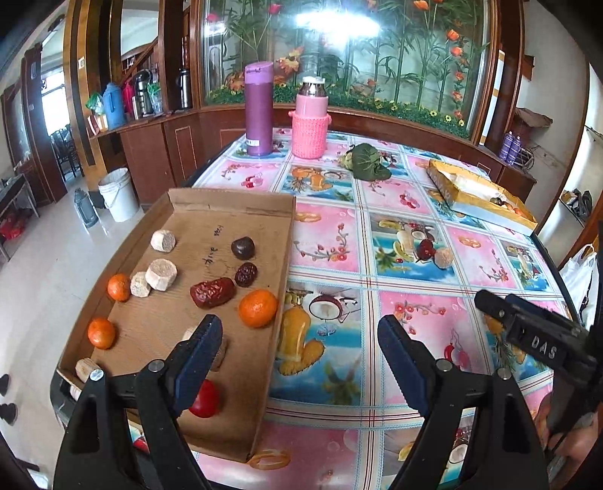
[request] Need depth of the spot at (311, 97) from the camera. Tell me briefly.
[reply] I'd estimate 393 millimetres.
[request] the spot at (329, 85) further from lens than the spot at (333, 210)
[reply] Yep.
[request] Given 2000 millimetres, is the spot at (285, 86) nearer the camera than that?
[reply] Yep.
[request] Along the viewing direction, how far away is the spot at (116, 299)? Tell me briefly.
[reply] Approximately 196 millimetres.
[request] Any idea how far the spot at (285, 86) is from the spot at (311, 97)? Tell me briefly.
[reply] About 986 millimetres.
